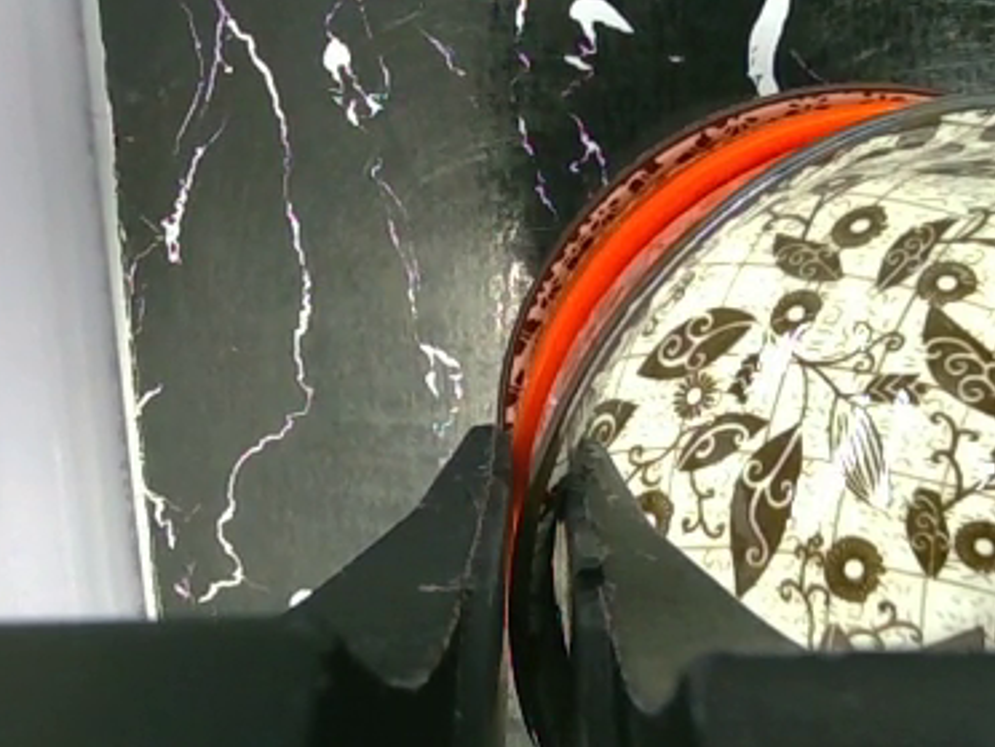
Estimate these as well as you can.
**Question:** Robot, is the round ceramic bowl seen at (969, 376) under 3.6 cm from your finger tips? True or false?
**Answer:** False

